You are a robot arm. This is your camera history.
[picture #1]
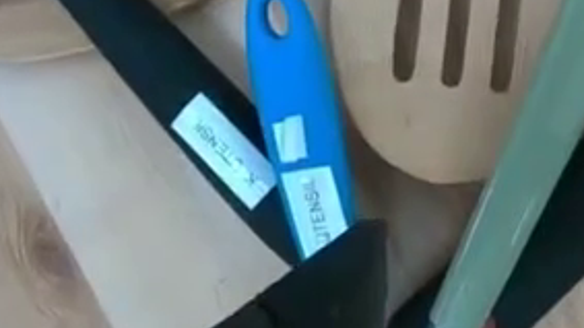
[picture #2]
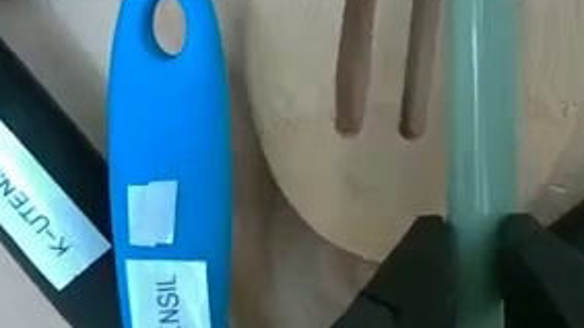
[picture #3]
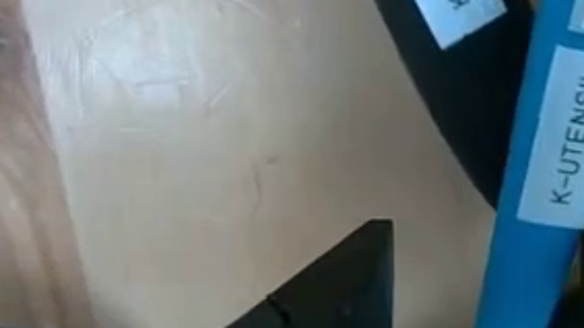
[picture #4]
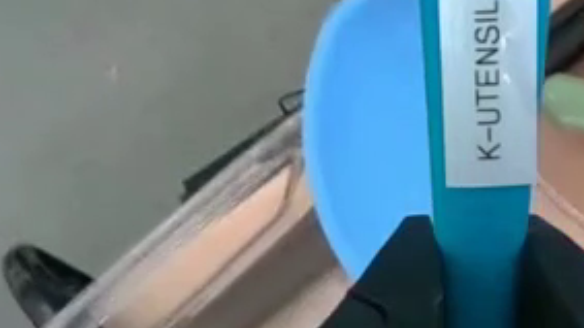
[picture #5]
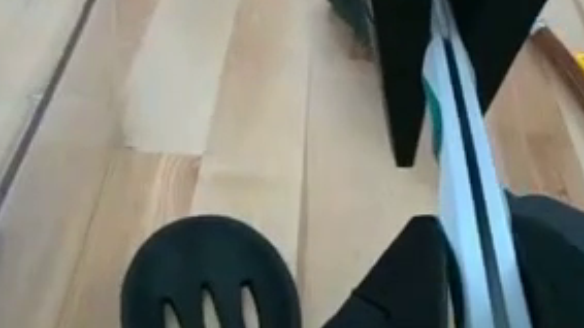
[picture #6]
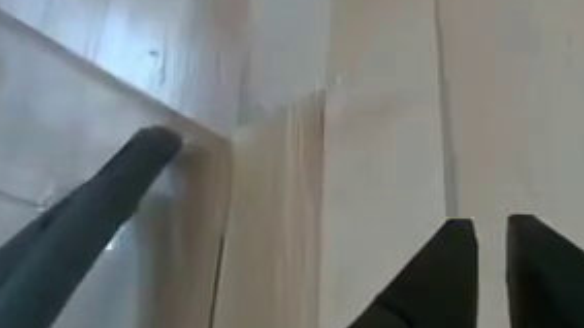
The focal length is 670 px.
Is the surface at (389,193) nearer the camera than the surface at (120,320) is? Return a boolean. true
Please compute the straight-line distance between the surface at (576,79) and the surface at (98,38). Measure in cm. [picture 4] 137.1 cm
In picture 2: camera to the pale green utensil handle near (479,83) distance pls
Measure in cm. 9.8 cm
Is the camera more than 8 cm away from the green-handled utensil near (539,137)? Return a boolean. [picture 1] true
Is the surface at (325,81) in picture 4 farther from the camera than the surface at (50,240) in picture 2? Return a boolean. true
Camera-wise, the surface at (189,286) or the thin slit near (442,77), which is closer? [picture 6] the thin slit near (442,77)
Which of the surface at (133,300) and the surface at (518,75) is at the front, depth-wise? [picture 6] the surface at (518,75)
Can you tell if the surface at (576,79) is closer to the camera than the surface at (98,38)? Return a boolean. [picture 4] true
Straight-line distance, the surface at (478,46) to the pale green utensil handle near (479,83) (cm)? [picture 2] 0.6 cm
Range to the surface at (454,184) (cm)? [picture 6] 17.1 cm
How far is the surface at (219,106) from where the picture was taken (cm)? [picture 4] 135.7 cm
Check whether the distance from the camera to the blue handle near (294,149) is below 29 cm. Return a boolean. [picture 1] true
